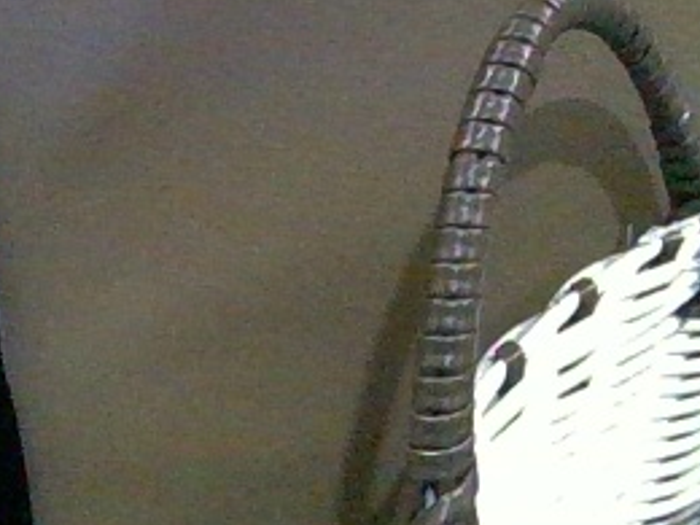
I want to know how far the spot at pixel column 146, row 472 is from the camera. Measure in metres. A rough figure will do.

0.39m, roughly.

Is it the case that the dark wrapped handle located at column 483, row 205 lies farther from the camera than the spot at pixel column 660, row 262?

nope

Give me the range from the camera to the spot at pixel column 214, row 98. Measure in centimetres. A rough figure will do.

I'd say 30cm.

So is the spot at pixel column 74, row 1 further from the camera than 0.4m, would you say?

nope

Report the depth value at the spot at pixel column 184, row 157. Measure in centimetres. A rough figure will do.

31cm, roughly.

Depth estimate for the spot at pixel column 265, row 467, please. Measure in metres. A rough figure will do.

The camera is 0.38m from the spot at pixel column 265, row 467.

